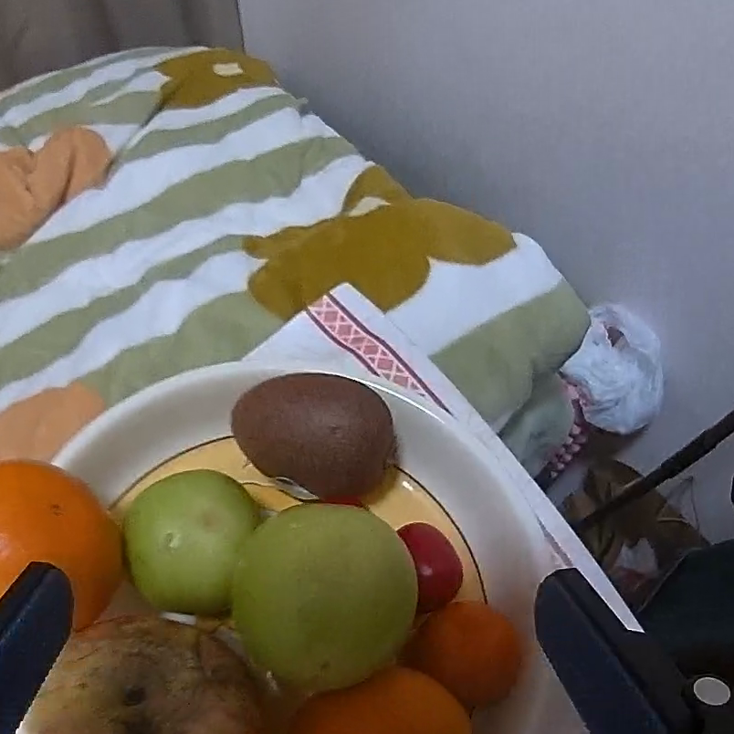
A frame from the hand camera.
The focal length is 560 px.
Do you know how wide the green apple at (x=322, y=579) is?
A) 28 millimeters
B) 51 millimeters

B

depth from camera for the bowl
A) 453 millimeters
B) 225 millimeters

B

